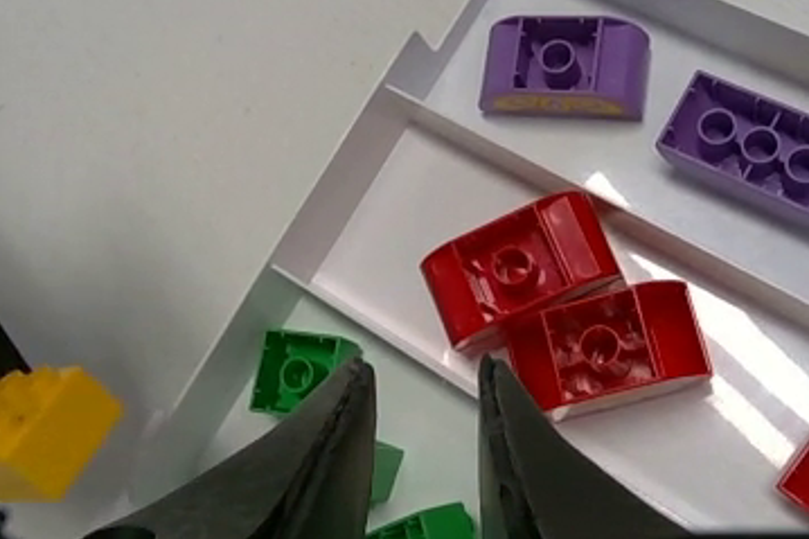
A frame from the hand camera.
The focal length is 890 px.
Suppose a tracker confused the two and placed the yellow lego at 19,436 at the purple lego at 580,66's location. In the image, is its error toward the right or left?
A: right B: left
A: right
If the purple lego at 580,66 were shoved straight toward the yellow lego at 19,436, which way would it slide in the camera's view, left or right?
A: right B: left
B: left
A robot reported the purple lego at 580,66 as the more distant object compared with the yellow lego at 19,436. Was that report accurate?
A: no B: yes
B: yes
